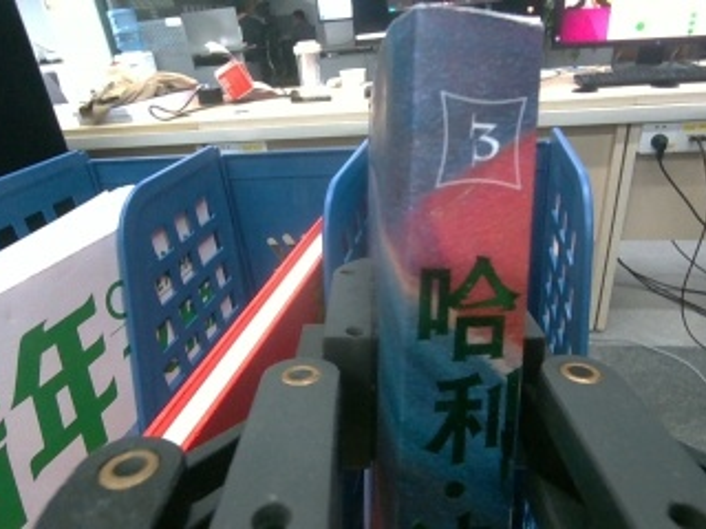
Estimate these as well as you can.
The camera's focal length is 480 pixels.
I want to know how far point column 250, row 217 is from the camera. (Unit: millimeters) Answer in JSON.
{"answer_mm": 265}
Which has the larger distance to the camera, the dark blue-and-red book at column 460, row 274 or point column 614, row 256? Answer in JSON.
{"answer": "point column 614, row 256"}
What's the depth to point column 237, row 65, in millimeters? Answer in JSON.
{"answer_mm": 1632}
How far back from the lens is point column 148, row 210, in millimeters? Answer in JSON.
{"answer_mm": 198}
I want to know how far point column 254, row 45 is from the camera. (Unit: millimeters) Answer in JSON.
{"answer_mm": 4370}
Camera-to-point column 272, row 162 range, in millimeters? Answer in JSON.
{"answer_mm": 248}
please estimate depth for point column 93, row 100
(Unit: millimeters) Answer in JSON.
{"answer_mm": 1505}
